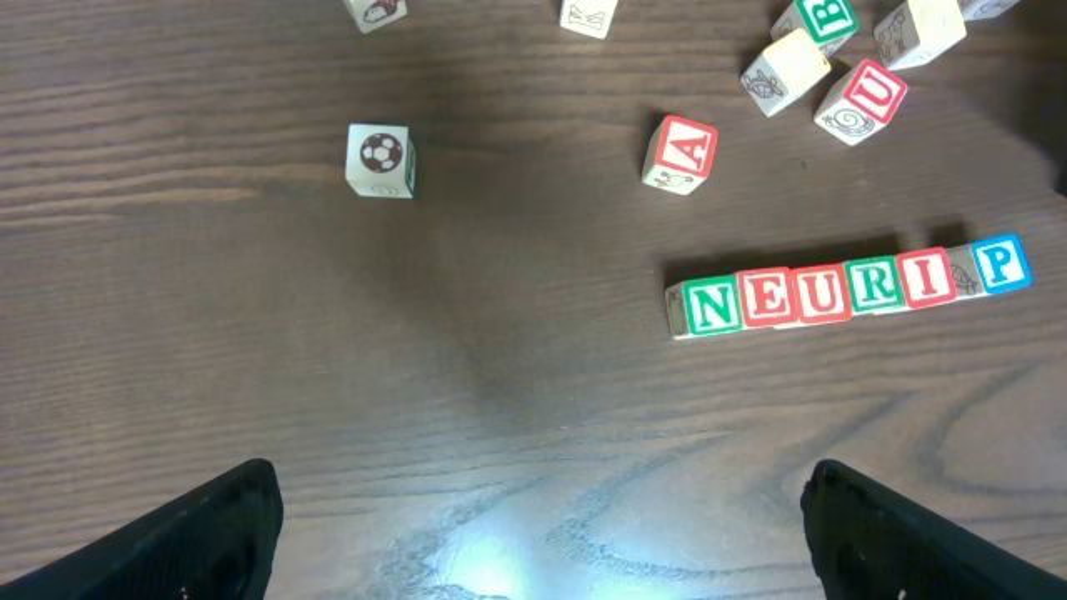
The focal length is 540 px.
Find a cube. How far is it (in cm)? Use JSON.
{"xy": [791, 65], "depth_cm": 29.5}
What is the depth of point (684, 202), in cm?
31.5
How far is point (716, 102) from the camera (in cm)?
32.4
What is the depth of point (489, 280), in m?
0.301
